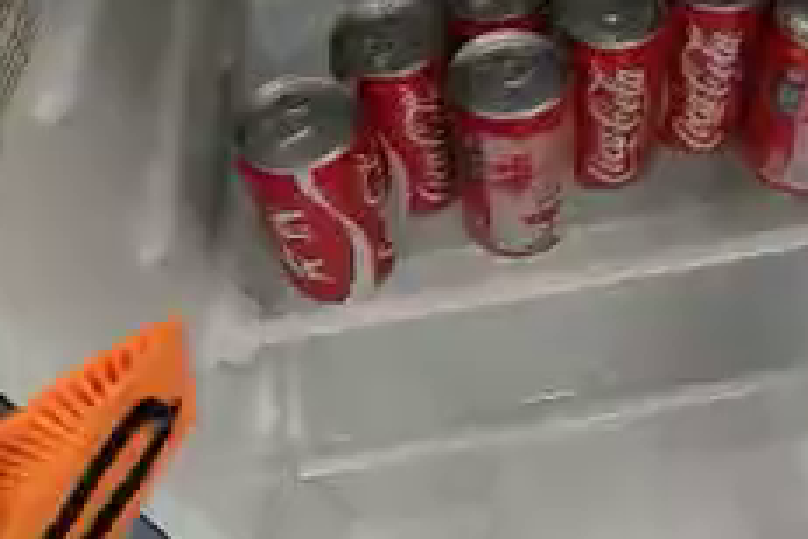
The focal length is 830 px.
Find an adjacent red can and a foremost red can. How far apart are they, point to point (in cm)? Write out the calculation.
Adjacent red can: pixel (501, 82), depth ≈ 35.7 cm
Foremost red can: pixel (316, 176), depth ≈ 33.6 cm
Gap in the image plane ≈ 8.5 cm
Depth gap = 35.7 - 33.6 = 2.1 cm
Straight-line distance = sqrt(gap in the image plane^2 + depth gap^2) = sqrt(8.5^2 + 2.1^2) = 8.8 cm
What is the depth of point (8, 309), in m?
0.232
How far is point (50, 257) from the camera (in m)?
0.259
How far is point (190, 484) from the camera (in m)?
0.353
